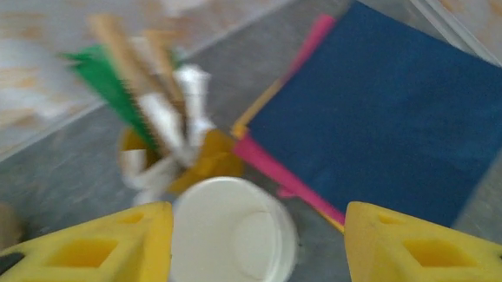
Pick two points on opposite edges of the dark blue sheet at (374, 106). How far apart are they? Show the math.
Real size: about 20.0 cm
Endpoints: (306, 62), (482, 175)
Apparent size = sqrt((482 - 306)^2 + (175 - 62)^2) = 209 px
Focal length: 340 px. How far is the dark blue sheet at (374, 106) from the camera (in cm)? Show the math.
Depth = focal length * real size / apparent size = 340 * 20.0 / 209 = 32.5 cm
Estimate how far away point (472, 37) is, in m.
0.458
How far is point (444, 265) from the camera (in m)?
0.071
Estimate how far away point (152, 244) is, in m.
0.076
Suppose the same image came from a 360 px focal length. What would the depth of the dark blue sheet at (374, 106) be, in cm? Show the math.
Depth = focal length * real size / apparent size = 360 * 20.0 / 209 = 34.4 cm
